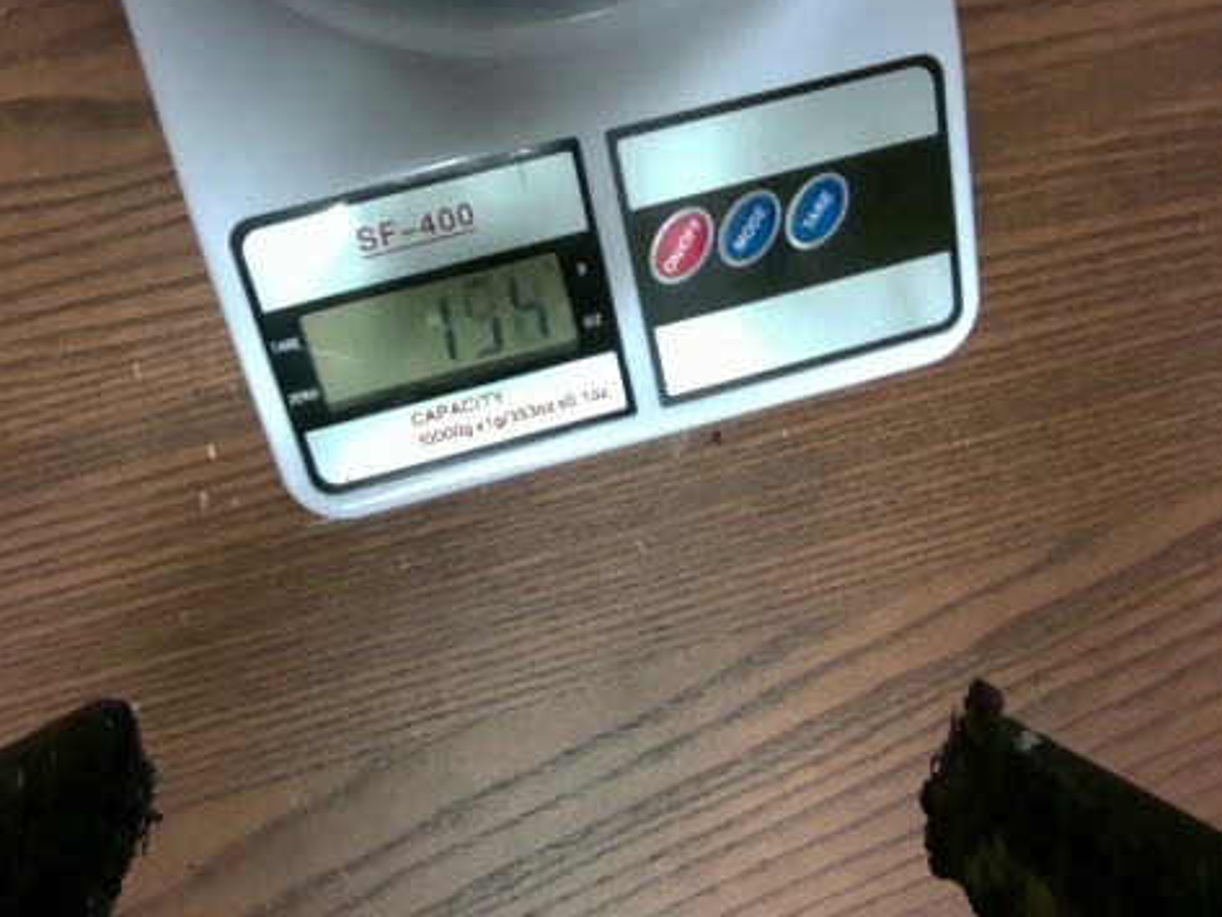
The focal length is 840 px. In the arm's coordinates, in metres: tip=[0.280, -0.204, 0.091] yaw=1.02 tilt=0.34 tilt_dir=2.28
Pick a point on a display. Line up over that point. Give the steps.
Display: at (437, 331)
Where the gripper would land: (508, 545)
Gap right in the picture: about -0.015 m
Gap up in the picture: about 0.048 m
Picture right, in the arm's axes = (cos(yaw), sin(yaw)) = (cos(1.02), sin(1.02)) = (0.523, 0.852)
Picture up, in the arm's axes = (-sin(yaw), cos(yaw)) = (-0.852, 0.523)
Move = gap right * picture right + gap up * picture up = -0.015 * (0.523, 0.852) + 0.048 * (-0.852, 0.523) = (-0.049, 0.012) m
Goal = tip + move = (0.280, -0.204) + (-0.049, 0.012) = (0.231, -0.192) m
Distance to move = sqrt((-0.049)^2 + 0.012^2) = 0.050 m
Lined up before the move (within 0.02 m)? 0.050 >= 0.02, so no
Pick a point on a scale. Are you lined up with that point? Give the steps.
Scale: at (582, 207)
Where the gripper would land: (508, 545)
Gap right in the picture: about 0.012 m
Gap up in the picture: about 0.072 m
Picture right, in the arm's axes = (cos(yaw), sin(yaw)) = (cos(1.02), sin(1.02)) = (0.523, 0.852)
Picture up, in the arm's axes = (-sin(yaw), cos(yaw)) = (-0.852, 0.523)
Move = gap right * picture right + gap up * picture up = 0.012 * (0.523, 0.852) + 0.072 * (-0.852, 0.523) = (-0.055, 0.048) m
Goal = tip + move = (0.280, -0.204) + (-0.055, 0.048) = (0.225, -0.156) m
Distance to move = sqrt((-0.055)^2 + 0.048^2) = 0.073 m
Lined up (within 0.02 m)? 0.073 >= 0.02, so no
